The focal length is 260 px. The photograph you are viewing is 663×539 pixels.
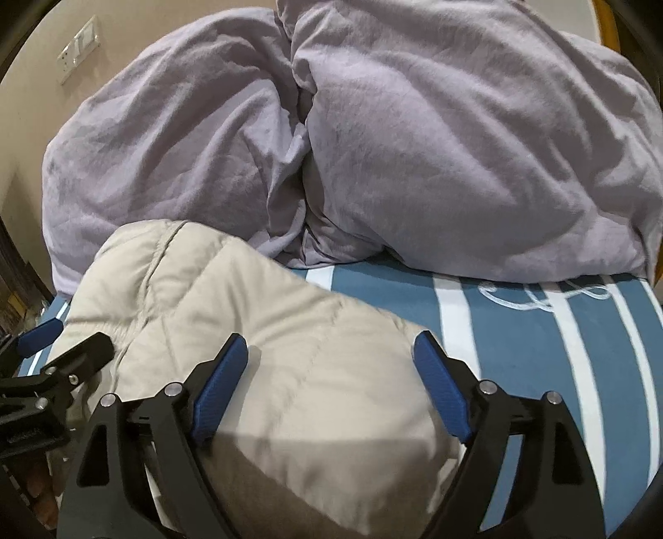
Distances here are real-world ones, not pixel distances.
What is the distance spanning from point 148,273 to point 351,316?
0.404ft

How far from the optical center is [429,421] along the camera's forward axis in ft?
0.277

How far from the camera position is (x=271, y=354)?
11.2cm

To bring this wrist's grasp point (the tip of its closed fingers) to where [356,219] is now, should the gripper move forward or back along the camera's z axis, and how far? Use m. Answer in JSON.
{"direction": "forward", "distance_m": 0.093}

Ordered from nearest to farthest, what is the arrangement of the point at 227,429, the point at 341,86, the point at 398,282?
the point at 227,429 → the point at 341,86 → the point at 398,282

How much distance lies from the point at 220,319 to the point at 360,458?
0.091 meters

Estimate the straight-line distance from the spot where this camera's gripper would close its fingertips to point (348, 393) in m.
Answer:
0.039

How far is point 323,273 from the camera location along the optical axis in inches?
10.54

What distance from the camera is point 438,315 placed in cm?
21.0

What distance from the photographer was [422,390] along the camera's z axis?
9.6 centimetres

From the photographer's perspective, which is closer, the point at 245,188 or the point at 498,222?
the point at 498,222

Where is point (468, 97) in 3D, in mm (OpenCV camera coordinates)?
(99, -125, 133)

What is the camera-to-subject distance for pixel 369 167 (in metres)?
0.184

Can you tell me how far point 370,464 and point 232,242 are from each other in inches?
5.45

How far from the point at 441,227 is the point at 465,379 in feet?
0.473

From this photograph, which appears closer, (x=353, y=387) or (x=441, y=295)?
(x=353, y=387)

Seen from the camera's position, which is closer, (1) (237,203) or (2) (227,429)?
(2) (227,429)

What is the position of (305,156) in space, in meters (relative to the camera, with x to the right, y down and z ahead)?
(-0.024, -0.106, 0.223)

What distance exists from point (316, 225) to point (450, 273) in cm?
14.2

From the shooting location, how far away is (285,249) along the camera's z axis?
269 mm

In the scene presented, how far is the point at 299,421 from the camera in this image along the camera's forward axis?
0.085 m

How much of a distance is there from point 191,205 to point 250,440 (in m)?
0.220

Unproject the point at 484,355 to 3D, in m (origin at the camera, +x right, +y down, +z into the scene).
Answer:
(0.124, 0.070, 0.173)

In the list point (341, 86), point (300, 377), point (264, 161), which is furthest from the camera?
point (264, 161)

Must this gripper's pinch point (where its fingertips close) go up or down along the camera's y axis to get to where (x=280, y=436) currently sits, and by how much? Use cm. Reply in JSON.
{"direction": "down", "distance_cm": 2.5}

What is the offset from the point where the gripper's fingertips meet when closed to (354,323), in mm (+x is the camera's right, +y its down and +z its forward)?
(10, -10, -3)

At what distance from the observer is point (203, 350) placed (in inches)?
4.18
